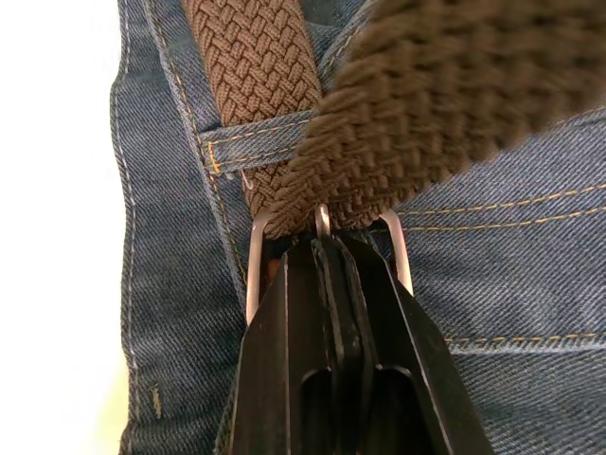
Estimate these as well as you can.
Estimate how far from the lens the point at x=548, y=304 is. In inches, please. Roughly 3.5in from the viewpoint.
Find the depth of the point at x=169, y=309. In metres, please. Approximately 0.097m.
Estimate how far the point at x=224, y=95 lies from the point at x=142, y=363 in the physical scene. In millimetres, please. Somewhere around 73mm.
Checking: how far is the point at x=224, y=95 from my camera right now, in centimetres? The camera is 10.3cm from the point at x=224, y=95.
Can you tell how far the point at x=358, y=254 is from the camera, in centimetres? 7.5cm.
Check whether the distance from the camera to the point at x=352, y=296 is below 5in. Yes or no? yes
